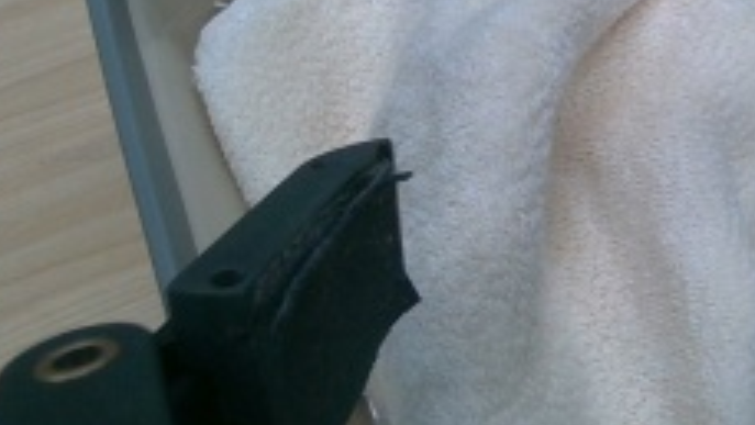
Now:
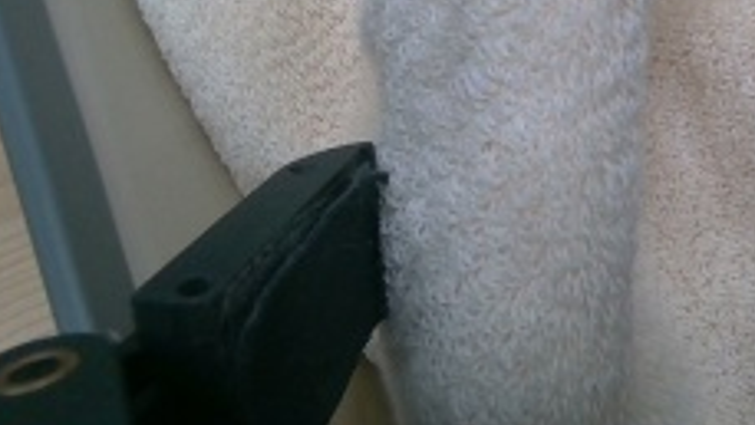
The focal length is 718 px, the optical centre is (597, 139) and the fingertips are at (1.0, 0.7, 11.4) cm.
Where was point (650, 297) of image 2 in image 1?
[561, 315]
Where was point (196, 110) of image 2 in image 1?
[246, 195]
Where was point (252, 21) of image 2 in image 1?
[291, 132]
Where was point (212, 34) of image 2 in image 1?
[264, 141]
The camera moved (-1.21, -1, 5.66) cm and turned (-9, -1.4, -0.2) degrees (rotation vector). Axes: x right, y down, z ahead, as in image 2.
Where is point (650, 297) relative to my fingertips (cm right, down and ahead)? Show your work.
Same point in image 1: (561, 315)
Lens distortion: small
Without the rotation = (561, 315) rotated by (9, 1.4, 0.2) degrees = (579, 199)
Parallax in y = 199 − 297 = -98 px
Pixels from centre = 199 − 139 = 60 px
Depth = (focal length × move down − pixels from centre × move ahead) / parallax = (718 × (-1) − 60 × 5.66) / (-98) = (-718 − 339.6) / (-98) = -1057.6 / (-98) = 10.8 cm
Right of the camera = (x − centre x) × depth / focal length = (650 − 597) × 10.8 / 718 = 0.8 cm
Down from the camera = (y − centre y) × depth / focal length = (297 − 139) × 10.8 / 718 = 2.4 cm
Offset = (right, down, depth) − fingertips = (0.8, 2.4, 10.8) − (1.0, 0.7, 11.4) = (-0.2, 1.7, -0.6) cm
If I closed now, would that point be between the fingertips? maybe
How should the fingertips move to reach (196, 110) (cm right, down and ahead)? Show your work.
Same point in image 1: (246, 195)
Lens distortion: small
Without the rotation = (246, 195) rotated by (9, 1.4, 0.2) degrees = (267, 81)
Parallax in x = 267 − 196 = 71 px
Pixels from centre = 267 − 597 = -330 px
Depth = (focal length × move right − pixels from centre × move ahead) / parallax = (718 × (-1.21) − (-330) × 5.66) / 71 = (-868.78 − (-1867.8)) / 71 = 999.02 / 71 = 14.1 cm
Right of the camera = (x − centre x) × depth / focal length = (196 − 597) × 14.1 / 718 = -7.9 cm
Down from the camera = (y − centre y) × depth / focal length = (110 − 139) × 14.1 / 718 = -0.6 cm
Offset = (right, down, depth) − fingertips = (-7.9, -0.6, 14.1) − (1.0, 0.7, 11.4) = (-8.9, -1.3, 2.7) cm
If I closed now, would that point be between the fingertips? no
